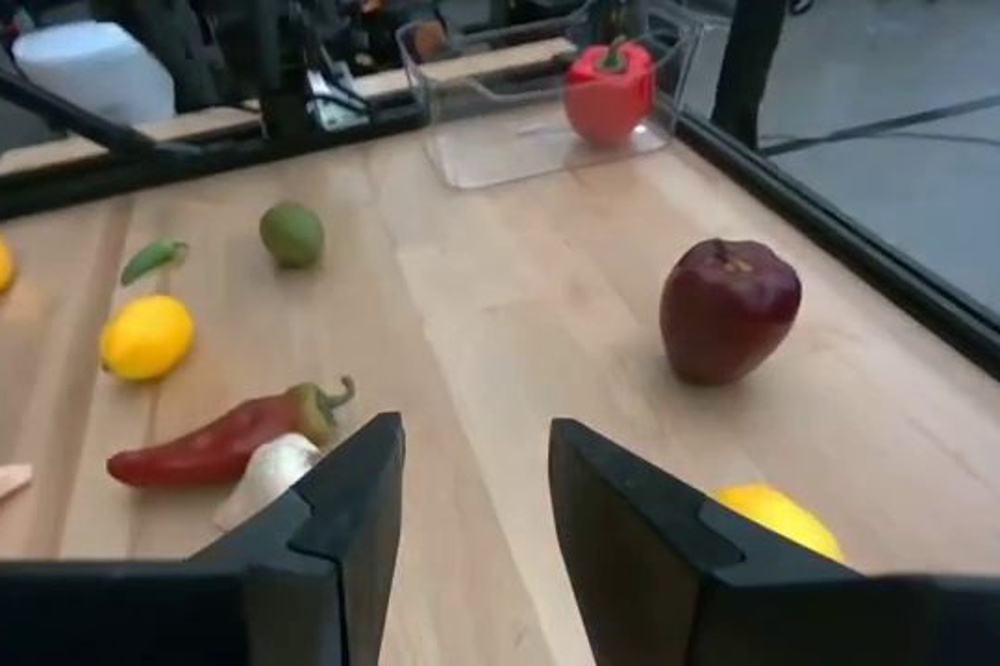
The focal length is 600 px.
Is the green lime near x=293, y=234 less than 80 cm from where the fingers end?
yes
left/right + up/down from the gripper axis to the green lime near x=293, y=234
left: 11.8 cm, down: 3.7 cm
